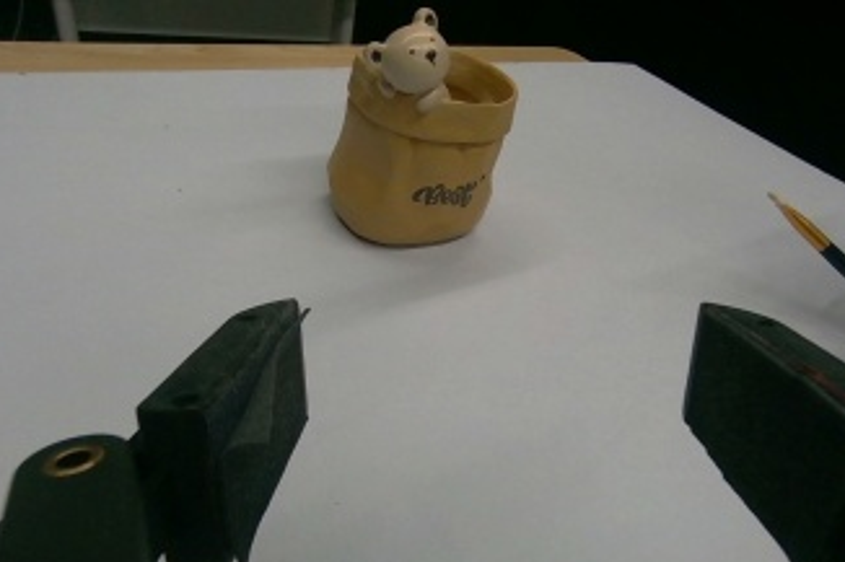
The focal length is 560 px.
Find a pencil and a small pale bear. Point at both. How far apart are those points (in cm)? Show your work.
Pencil: at (804, 226), depth ≈ 28.2 cm
Small pale bear: at (410, 60), depth ≈ 21.7 cm
Difference in the image plane ≈ 20.3 cm
Depth difference = 28.2 − 21.7 = 6.5 cm
Straight-line distance = √(difference in the image plane² + depth difference²) = √(20.3² + 6.5²) = 21.3 cm
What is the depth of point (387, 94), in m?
0.23
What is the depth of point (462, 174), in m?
0.27
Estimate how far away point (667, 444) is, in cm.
23.0
